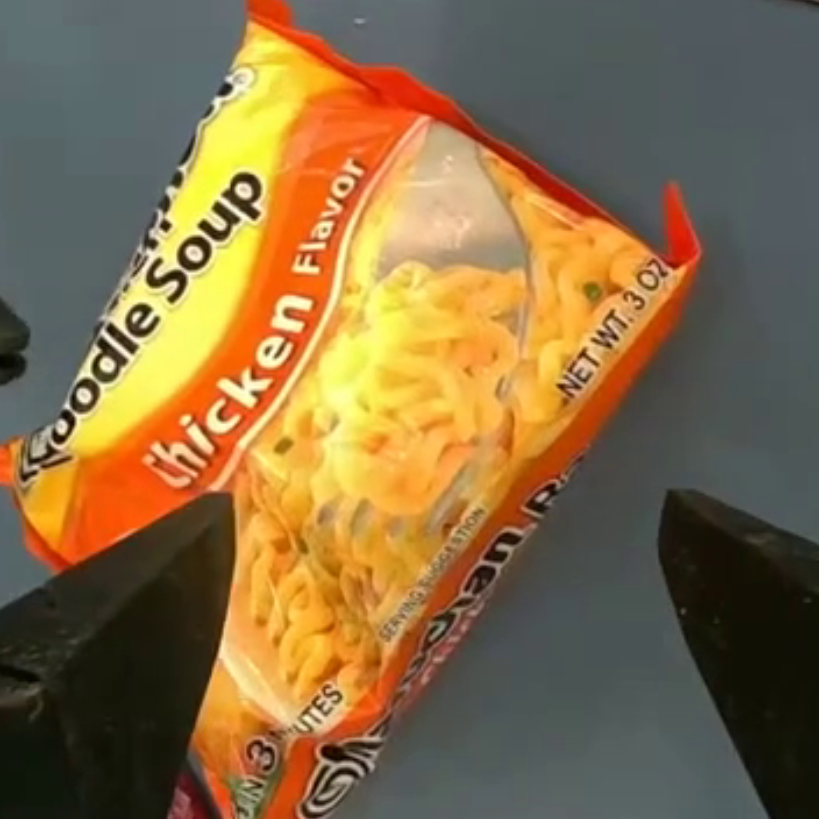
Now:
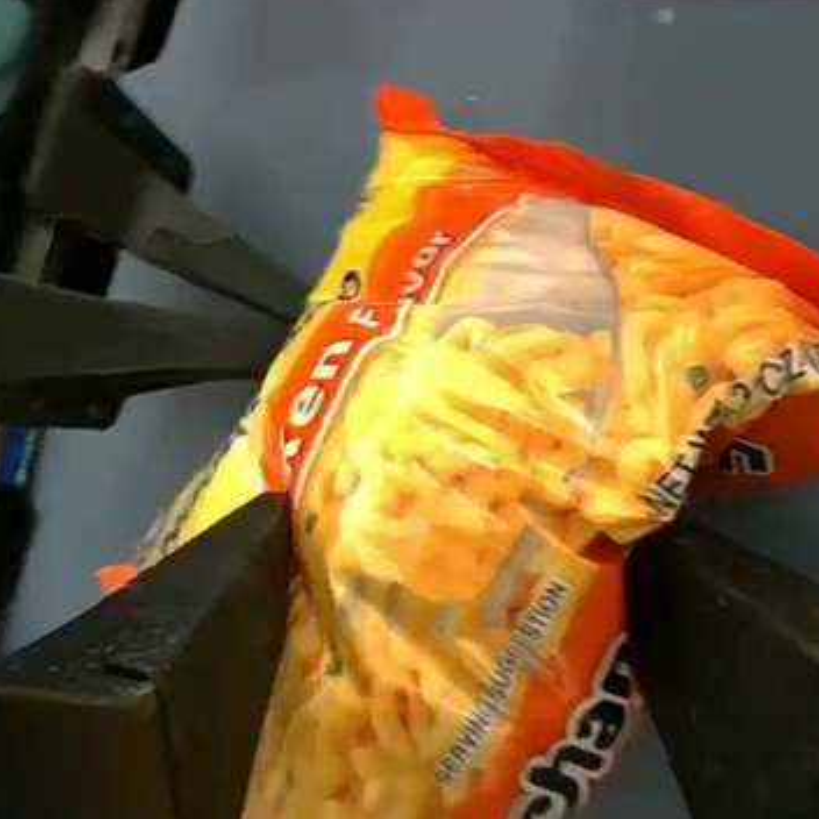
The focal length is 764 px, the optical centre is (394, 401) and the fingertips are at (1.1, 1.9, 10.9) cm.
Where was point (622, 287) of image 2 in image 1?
[524, 223]
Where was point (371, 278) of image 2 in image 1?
[282, 199]
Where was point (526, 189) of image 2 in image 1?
[416, 117]
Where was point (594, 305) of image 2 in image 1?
[506, 243]
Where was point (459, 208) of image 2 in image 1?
[360, 138]
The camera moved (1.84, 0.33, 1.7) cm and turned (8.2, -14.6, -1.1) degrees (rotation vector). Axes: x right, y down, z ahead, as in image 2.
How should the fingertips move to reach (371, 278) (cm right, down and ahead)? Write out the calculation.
Match in image 1: (282, 199)
Lens distortion: small
Corrected for the turn = (282, 199) rotated by (-8.2, 14.6, 1.1) degrees = (481, 313)
Parallax in x = 481 - 371 = 110 px
Pixels from centre = 481 - 394 = 87 px
Depth = (focal length * move right - pixels from centre * move ahead) / parallax = (764 * 1.84 - 87 * 1.7) / 110 = (1405.76 - 147.9) / 110 = 1257.86 / 110 = 11.4 cm
Right of the camera = (x - centre x) * depth / focal length = (371 - 394) * 11.4 / 764 = -0.3 cm
Down from the camera = (y - centre y) * depth / focal length = (278 - 401) * 11.4 / 764 = -1.8 cm
From the fingertips = (right, down, depth) - fingertips = (-0.3, -1.8, 11.4) - (1.1, 1.9, 10.9) = (-1.4, -3.7, 0.5) cm
Between the fingers? no
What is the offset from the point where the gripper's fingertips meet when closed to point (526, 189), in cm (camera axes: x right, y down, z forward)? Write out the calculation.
Match in image 1: (416, 117)
Lens distortion: small
Corrected for the turn = (416, 117) rotated by (-8.2, 14.6, 1.1) degrees = (616, 230)
Parallax in x = 616 - 526 = 90 px
Pixels from centre = 616 - 394 = 222 px
Depth = (focal length * move right - pixels from centre * move ahead) / parallax = (764 * 1.84 - 222 * 1.7) / 90 = (1405.76 - 377.4) / 90 = 1028.36 / 90 = 11.4 cm
Right of the camera = (x - centre x) * depth / focal length = (526 - 394) * 11.4 / 764 = 2.0 cm
Down from the camera = (y - centre y) * depth / focal length = (189 - 401) * 11.4 / 764 = -3.2 cm
From the fingertips = (right, down, depth) - fingertips = (2.0, -3.2, 11.4) - (1.1, 1.9, 10.9) = (0.9, -5.1, 0.5) cm
Between the fingers? no
